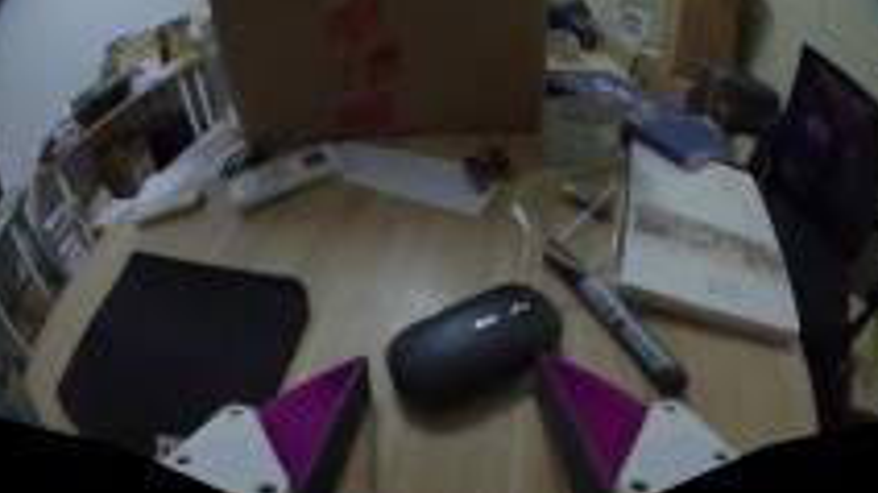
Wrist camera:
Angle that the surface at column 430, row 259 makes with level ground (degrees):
0
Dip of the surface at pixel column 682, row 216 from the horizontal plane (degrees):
1
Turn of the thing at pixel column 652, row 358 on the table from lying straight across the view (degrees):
65
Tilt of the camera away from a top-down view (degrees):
47
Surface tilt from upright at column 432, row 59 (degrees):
1
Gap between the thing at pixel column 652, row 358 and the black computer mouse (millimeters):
38
